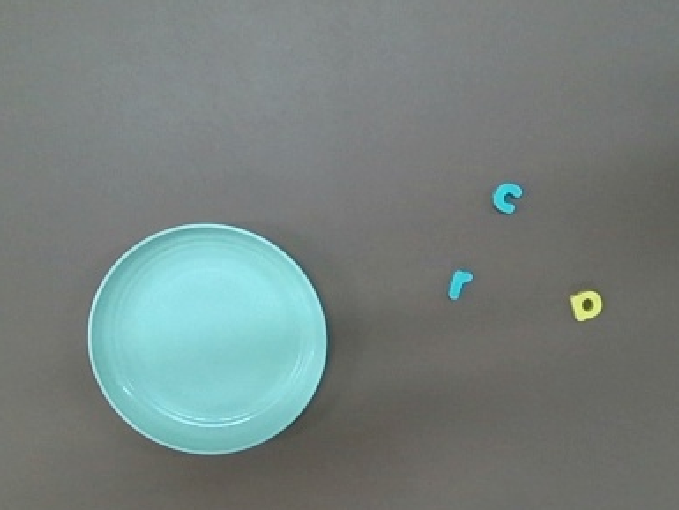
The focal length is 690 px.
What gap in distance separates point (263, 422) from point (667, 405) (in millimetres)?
370

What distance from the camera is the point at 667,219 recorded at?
60.6cm

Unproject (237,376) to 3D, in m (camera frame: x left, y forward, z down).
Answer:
(0.089, 0.585, 0.106)

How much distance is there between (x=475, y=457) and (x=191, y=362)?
0.272 m

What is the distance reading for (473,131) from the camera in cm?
58.3

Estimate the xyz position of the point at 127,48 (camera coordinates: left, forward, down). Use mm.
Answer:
(170, 554, -164)

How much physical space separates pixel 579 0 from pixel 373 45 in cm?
17.1

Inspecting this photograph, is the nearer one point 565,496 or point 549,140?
point 549,140

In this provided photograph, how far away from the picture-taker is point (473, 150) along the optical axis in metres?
0.585

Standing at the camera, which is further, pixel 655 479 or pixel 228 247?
pixel 655 479

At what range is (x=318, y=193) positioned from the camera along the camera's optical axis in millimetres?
579

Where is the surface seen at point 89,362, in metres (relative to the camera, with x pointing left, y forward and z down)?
(0.218, 0.581, 0.094)

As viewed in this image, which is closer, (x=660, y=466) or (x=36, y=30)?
(x=36, y=30)

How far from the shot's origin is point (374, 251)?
0.589 metres

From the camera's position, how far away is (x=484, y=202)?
59.1cm

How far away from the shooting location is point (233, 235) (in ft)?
1.837

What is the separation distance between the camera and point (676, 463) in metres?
0.635

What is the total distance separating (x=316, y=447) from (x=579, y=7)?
1.415ft

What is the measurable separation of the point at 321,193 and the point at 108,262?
0.189 metres

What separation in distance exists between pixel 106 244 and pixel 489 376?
13.89 inches

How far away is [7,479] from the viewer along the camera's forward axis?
0.587 metres
